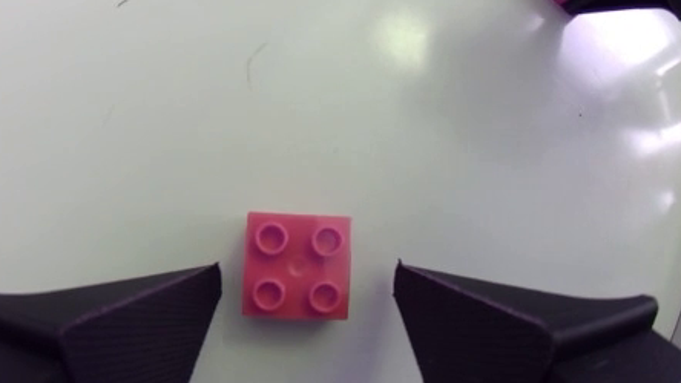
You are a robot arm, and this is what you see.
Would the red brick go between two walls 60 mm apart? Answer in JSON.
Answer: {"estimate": true}
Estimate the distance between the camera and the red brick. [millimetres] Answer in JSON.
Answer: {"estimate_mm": 97}
